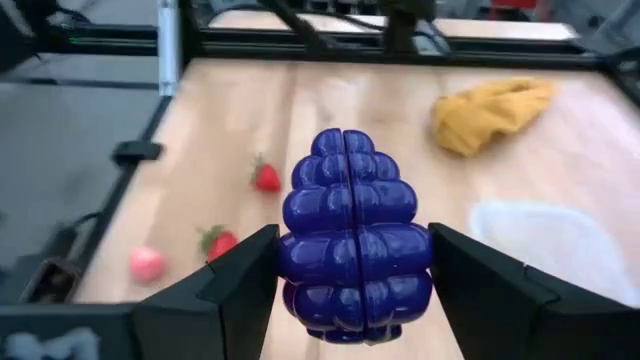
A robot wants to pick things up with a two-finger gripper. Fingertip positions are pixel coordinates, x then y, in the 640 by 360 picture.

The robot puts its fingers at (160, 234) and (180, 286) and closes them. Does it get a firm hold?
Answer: No

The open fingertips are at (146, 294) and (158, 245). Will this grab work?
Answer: Yes

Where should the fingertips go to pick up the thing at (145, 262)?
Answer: [[127, 267], [173, 270]]

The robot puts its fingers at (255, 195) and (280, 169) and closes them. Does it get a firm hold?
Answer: Yes

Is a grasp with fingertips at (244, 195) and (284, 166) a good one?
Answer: Yes

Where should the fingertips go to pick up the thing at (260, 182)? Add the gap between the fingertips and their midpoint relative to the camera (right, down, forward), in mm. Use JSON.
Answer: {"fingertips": [[250, 192], [277, 168]], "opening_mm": 47, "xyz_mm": [-67, -2, 388]}

